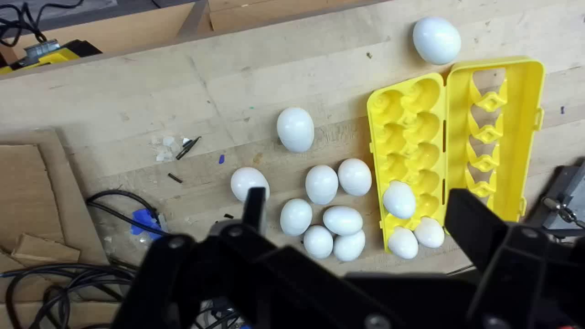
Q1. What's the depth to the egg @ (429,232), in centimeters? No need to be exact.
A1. Approximately 53 centimeters.

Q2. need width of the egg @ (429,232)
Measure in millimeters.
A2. Best guess: 46 millimeters.

